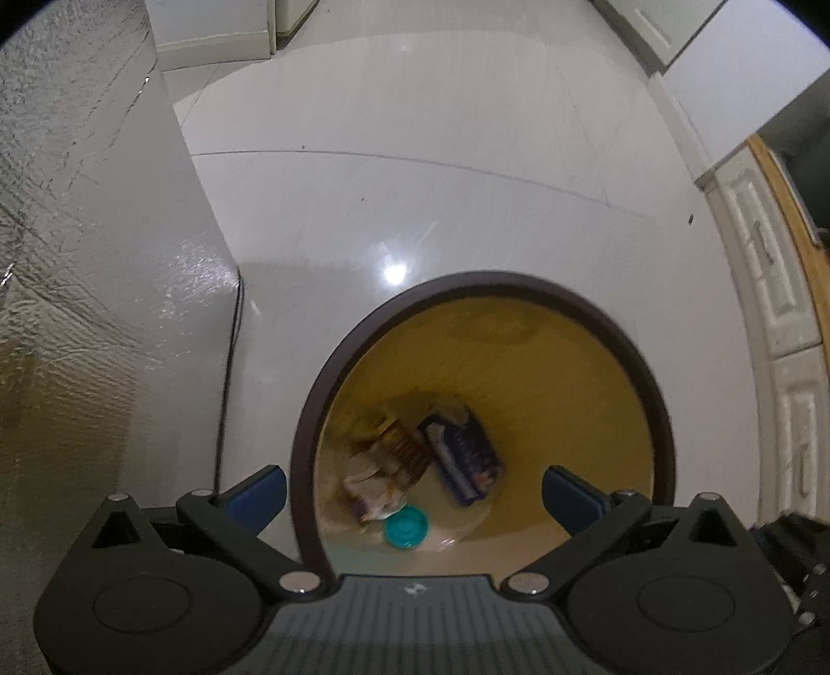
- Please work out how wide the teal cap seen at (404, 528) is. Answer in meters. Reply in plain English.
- The true width of the teal cap seen at (404, 528) is 0.053 m.
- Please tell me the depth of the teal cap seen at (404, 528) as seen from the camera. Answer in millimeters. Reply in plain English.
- The teal cap seen at (404, 528) lies at roughly 425 mm from the camera.
